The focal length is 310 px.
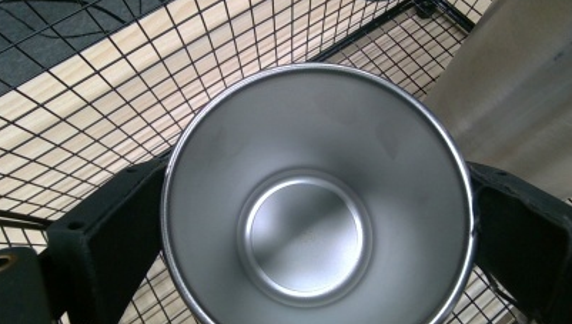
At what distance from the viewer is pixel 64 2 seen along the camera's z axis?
1.06 meters

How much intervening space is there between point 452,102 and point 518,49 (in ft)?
0.14

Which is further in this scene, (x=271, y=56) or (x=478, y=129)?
(x=271, y=56)

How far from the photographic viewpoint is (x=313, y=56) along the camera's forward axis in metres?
0.24

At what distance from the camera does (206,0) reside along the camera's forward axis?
0.26 metres

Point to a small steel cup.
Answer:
(317,201)

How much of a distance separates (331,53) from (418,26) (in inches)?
3.05

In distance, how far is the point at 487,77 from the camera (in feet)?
0.38

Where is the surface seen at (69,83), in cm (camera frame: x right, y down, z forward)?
(-16.7, -6.1, 23.3)

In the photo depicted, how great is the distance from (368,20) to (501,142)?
160mm

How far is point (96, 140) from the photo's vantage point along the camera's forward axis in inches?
6.97

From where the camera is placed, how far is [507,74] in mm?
108

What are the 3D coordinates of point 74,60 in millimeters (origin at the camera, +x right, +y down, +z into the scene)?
(-168, -80, 240)

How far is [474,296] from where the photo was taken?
0.582 ft

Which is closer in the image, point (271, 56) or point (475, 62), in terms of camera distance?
point (475, 62)

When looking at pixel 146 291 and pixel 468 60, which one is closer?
pixel 468 60

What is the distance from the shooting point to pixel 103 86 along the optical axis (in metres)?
0.23

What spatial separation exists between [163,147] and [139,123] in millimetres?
29
